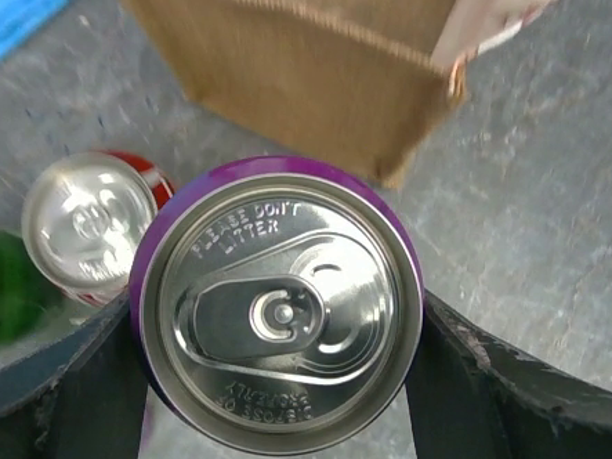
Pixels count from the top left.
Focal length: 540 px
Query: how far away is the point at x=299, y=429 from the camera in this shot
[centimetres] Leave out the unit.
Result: 10.1
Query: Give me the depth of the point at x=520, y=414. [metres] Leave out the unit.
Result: 0.071
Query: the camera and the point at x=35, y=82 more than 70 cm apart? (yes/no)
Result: No.
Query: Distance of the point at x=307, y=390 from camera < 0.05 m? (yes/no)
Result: No.
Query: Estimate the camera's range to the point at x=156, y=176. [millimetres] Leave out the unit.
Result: 215
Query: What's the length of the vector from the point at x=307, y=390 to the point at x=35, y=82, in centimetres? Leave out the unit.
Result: 30.8
